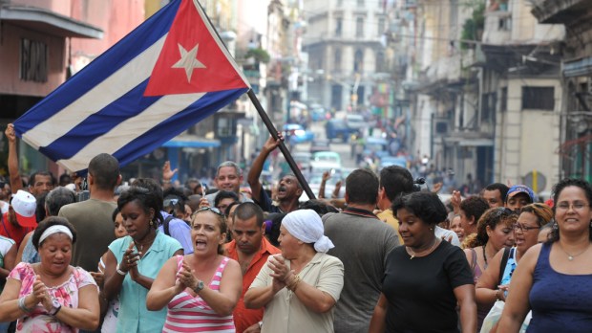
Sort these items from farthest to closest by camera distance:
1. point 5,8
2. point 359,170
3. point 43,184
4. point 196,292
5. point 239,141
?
point 239,141, point 5,8, point 43,184, point 359,170, point 196,292

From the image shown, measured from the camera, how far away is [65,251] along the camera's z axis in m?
7.48

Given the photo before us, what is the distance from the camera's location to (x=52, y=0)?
24.4 metres

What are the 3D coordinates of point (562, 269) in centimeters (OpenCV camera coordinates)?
(133, 51, 621)

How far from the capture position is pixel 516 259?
7.79 m

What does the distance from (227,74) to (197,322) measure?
4078mm

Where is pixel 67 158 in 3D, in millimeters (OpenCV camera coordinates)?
(-2000, -71, 10883)

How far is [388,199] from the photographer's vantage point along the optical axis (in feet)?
30.3

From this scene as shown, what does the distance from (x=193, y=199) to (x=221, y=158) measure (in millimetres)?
46863

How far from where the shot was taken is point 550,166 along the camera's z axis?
41.2 metres

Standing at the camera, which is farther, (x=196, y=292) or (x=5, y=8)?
(x=5, y=8)

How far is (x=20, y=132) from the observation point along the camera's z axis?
35.4 ft

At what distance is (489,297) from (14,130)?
4.87m

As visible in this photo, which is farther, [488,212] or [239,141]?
[239,141]

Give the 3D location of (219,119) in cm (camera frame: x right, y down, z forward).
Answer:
(-336, -206, 5438)

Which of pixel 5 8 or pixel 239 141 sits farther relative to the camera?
pixel 239 141

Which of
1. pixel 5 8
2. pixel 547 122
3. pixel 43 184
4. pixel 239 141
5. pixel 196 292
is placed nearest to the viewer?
pixel 196 292

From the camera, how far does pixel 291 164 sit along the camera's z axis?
998 cm

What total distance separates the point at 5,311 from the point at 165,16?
454 centimetres

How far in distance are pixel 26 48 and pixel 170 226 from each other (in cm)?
1475

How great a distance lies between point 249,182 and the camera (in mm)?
10820

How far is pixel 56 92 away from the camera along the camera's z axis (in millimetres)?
10820

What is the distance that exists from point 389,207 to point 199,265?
7.34 feet
